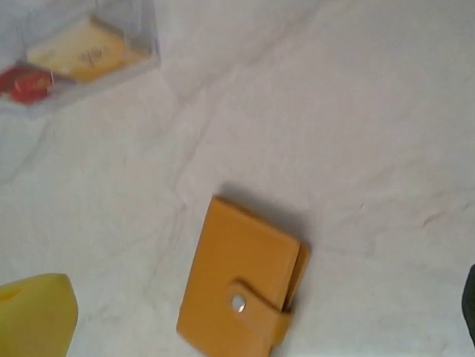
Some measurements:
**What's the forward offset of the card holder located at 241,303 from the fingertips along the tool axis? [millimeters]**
Looks like 114 mm.

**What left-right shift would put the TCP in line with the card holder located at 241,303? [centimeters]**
Estimate: 1.7 cm to the left.

